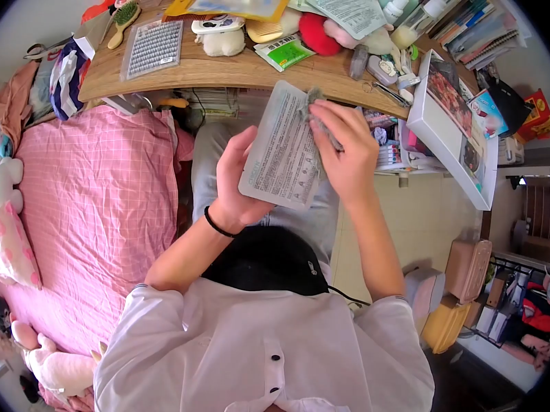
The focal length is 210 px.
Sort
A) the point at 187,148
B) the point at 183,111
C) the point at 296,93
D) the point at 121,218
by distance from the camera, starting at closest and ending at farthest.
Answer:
the point at 296,93, the point at 121,218, the point at 187,148, the point at 183,111

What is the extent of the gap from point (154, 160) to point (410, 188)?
1.460 metres

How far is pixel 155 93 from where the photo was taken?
19.83 inches

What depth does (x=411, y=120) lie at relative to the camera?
11.23 inches

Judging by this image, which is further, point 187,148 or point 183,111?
point 183,111

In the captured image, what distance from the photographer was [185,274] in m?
0.295

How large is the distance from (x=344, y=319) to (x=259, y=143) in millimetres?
276

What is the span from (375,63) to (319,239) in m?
0.375

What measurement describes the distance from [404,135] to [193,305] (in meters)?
0.616

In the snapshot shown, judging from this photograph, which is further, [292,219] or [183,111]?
[183,111]

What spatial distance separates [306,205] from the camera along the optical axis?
0.284 meters

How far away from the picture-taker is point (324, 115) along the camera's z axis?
23.2cm

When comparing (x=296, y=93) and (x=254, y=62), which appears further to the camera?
(x=254, y=62)

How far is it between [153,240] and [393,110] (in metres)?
0.638

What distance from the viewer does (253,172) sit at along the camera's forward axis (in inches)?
9.50

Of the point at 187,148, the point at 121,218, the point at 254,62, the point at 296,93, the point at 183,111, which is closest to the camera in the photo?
the point at 296,93

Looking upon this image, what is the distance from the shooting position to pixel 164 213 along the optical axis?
51.9cm

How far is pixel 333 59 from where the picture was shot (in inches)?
10.99

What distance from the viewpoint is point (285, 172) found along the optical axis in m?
0.261

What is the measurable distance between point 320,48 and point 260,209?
0.866 ft

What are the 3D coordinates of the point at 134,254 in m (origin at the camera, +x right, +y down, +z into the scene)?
(-0.369, 0.128, 0.461)

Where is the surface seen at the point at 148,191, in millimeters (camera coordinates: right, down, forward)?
(-316, -36, 463)

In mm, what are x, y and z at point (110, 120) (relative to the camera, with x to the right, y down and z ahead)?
(-424, -225, 393)
